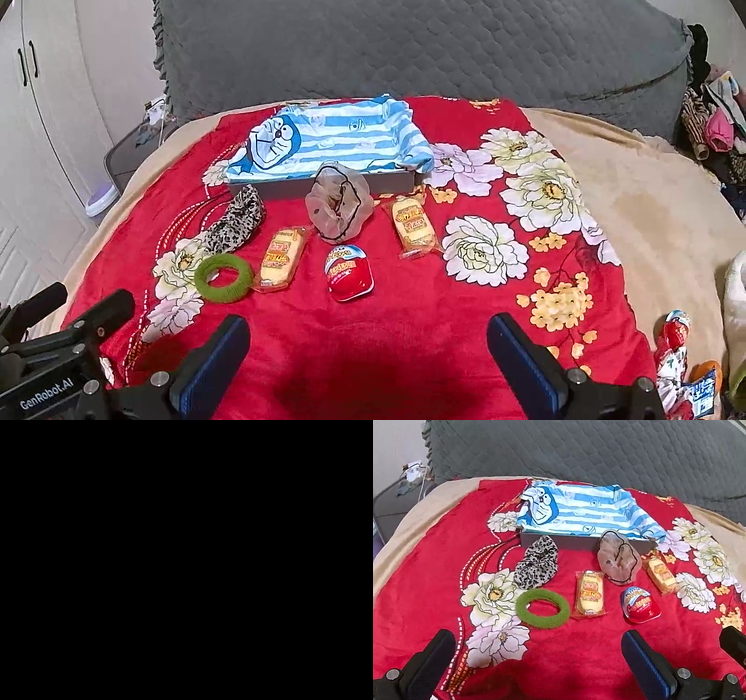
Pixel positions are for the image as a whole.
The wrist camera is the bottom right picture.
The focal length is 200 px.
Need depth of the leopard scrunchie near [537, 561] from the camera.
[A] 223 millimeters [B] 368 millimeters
B

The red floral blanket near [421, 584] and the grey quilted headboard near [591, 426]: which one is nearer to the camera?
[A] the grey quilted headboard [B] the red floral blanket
B

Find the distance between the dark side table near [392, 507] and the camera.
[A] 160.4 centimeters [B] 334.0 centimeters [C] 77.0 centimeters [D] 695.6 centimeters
C

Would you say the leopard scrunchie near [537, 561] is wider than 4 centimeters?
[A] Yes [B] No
A

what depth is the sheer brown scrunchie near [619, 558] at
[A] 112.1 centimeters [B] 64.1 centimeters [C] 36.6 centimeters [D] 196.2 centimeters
C

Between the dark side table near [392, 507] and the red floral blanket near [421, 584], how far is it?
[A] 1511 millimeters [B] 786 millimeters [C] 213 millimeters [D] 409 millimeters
B

